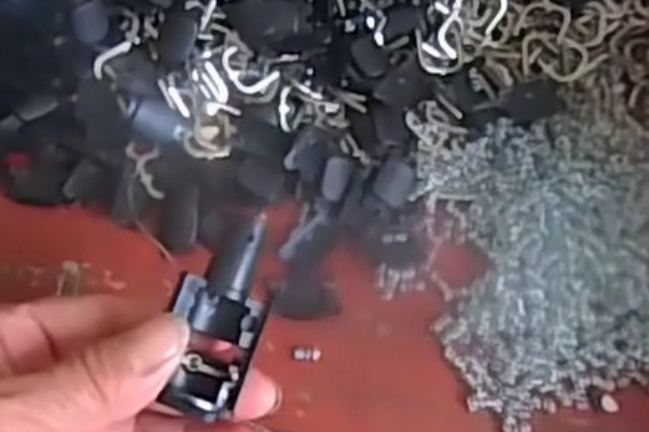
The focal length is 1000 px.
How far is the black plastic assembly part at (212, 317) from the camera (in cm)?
26.3
